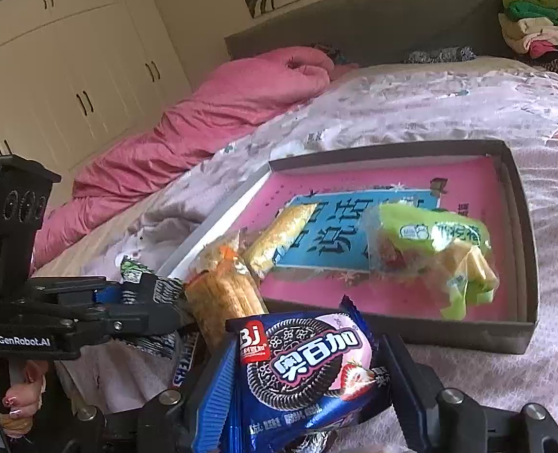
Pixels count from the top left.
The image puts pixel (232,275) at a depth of 173 millimeters.
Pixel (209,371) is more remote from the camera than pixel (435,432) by 31 millimeters.
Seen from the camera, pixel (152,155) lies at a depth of 743 millimeters.
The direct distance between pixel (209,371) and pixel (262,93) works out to 861 millimeters.
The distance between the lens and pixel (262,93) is 826 millimeters.
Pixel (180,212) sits 396 millimeters from the camera.
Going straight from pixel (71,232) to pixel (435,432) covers 948 millimeters.
